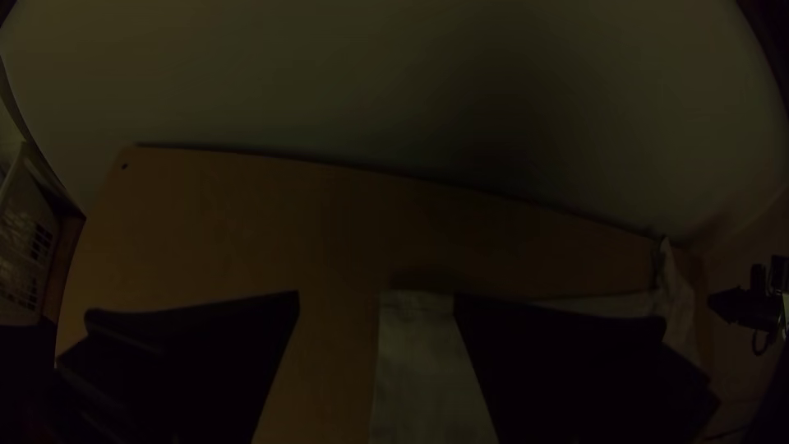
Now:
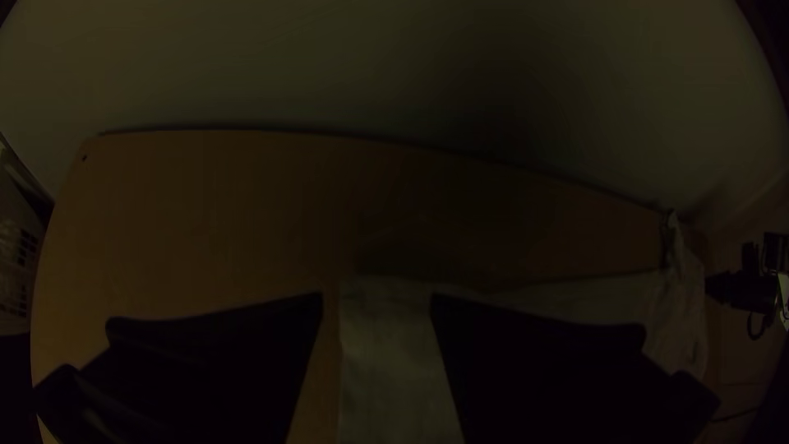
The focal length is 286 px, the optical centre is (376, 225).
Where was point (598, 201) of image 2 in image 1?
[593, 230]
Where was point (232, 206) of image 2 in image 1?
[281, 227]
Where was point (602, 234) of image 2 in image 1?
[595, 260]
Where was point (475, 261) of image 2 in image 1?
[484, 281]
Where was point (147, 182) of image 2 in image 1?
[195, 198]
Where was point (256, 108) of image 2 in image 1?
[298, 139]
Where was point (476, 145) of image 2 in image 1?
[487, 180]
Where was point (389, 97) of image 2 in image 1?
[417, 138]
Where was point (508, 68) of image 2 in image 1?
[519, 117]
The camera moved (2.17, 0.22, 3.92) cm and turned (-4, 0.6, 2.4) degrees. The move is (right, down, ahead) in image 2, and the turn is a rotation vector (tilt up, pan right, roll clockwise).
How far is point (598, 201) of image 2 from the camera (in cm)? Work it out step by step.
Match in image 1: (593, 230)
Lens distortion: too large to triangulate
Depth by eye ≈ 25.6 cm
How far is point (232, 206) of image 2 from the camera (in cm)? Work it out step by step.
Match in image 1: (281, 227)
Lens distortion: too large to triangulate
Depth by eye ≈ 18.2 cm
